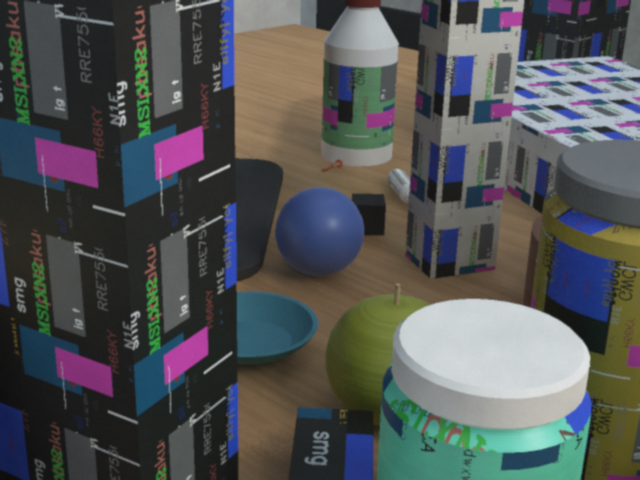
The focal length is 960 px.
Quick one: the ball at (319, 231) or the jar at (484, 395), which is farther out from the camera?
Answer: the ball
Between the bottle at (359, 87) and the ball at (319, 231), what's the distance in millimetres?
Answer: 243 mm
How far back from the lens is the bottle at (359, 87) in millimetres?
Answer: 795 mm
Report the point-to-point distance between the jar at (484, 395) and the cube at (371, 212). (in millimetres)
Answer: 385 mm
